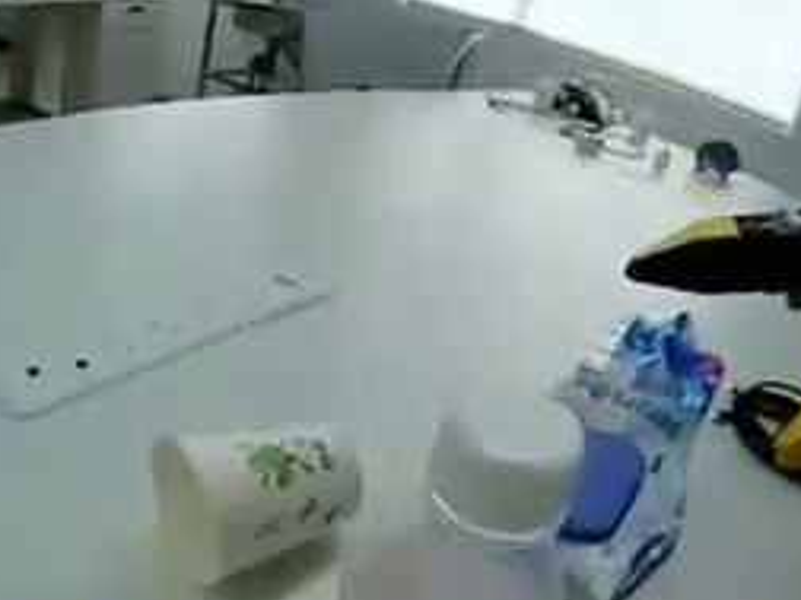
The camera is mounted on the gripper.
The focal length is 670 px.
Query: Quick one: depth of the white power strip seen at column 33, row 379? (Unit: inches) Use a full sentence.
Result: The white power strip seen at column 33, row 379 lies at roughly 14.1 in from the camera.
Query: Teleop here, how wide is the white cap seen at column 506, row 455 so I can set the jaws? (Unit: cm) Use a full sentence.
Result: A grasp on the white cap seen at column 506, row 455 requires a jaw opening of about 3.1 cm.
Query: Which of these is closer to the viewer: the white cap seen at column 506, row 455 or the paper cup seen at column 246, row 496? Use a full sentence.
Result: In this photo, of the white cap seen at column 506, row 455 and the paper cup seen at column 246, row 496, the one closer to the camera is the white cap.
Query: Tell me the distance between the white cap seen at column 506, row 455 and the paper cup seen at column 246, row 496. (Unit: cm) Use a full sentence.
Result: The direct distance between the white cap seen at column 506, row 455 and the paper cup seen at column 246, row 496 works out to 16.7 cm.
